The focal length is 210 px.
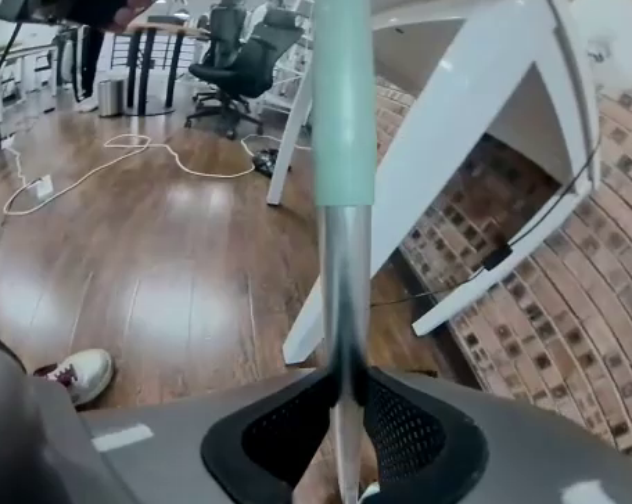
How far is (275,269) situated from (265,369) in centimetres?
34.3

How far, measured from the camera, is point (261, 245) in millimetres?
796

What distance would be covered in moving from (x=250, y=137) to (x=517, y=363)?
2.091 meters

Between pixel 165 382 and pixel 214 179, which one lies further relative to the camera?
pixel 214 179

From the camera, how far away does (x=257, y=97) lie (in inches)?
61.50

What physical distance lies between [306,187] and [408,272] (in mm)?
778

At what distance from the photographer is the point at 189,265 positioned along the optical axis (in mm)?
632

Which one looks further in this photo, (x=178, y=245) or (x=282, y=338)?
(x=178, y=245)

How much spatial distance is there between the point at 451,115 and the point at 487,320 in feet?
2.277

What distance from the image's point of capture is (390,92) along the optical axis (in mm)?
1067

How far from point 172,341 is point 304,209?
2.660 feet

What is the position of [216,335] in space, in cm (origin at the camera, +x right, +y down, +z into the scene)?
(-26.6, 21.6, 51.1)

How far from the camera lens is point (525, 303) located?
42.5cm

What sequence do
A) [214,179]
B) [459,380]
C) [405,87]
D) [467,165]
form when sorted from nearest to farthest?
[459,380]
[467,165]
[405,87]
[214,179]

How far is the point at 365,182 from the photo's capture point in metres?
0.078

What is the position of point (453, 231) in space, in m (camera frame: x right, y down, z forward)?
(0.517, -0.083, 0.688)

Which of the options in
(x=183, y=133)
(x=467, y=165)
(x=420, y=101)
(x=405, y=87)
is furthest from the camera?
(x=183, y=133)

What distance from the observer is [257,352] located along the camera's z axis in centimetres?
51.4

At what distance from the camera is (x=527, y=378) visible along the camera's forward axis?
1.218 feet

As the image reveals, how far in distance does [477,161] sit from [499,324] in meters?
0.581

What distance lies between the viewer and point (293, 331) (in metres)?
0.459

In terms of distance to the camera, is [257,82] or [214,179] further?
[257,82]

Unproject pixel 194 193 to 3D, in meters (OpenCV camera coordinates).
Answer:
(-0.550, -0.268, 0.890)
